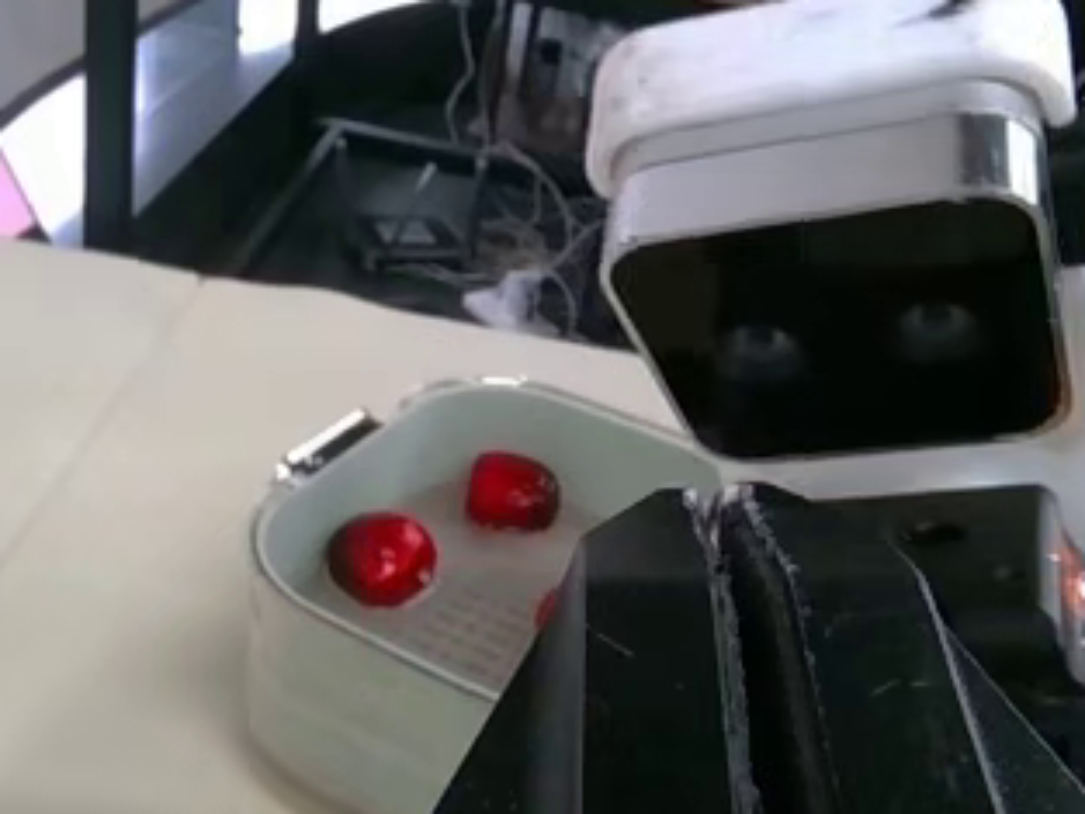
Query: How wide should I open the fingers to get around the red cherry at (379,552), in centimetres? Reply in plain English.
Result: In reality, the red cherry at (379,552) is 3 cm wide.
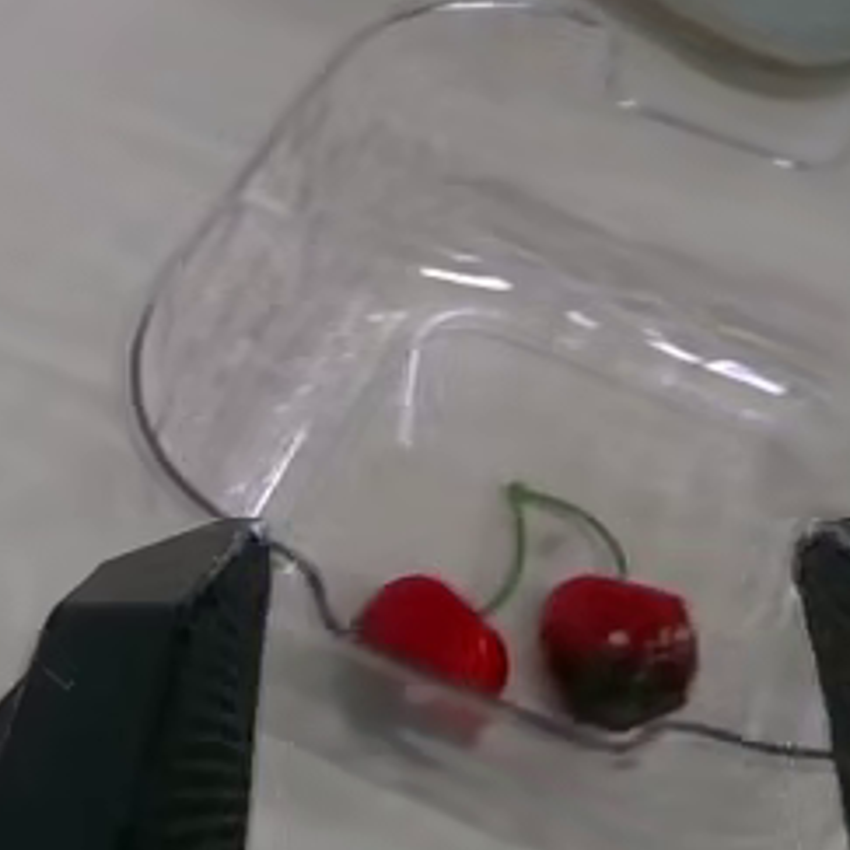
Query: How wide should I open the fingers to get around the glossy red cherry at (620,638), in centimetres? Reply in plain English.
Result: In reality, the glossy red cherry at (620,638) is 3 cm wide.
